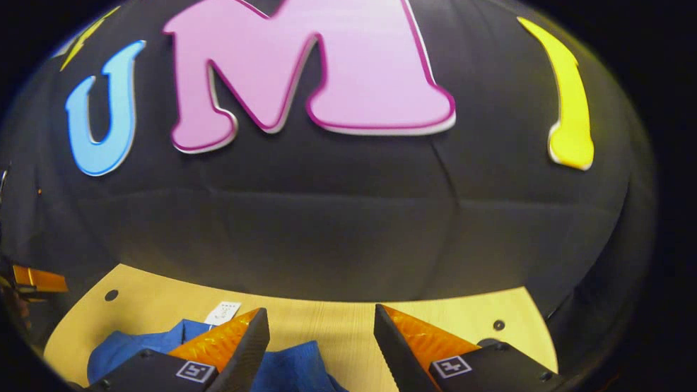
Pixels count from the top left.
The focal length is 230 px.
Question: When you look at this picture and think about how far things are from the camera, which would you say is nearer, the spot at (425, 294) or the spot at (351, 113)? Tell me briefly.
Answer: The spot at (351, 113), it seems.

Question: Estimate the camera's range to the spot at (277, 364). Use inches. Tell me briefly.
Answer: The spot at (277, 364) sits about 8.5 inches away.

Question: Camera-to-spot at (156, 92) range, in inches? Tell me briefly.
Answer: 7.8 inches, roughly.

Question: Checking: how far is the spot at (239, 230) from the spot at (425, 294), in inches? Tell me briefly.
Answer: Roughly 12.9 inches in a straight line.

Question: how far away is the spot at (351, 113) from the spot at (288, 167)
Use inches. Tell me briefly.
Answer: That's roughly 3.9 inches.

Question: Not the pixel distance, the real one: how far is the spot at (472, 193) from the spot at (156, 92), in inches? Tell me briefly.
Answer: 17.9 inches or so.

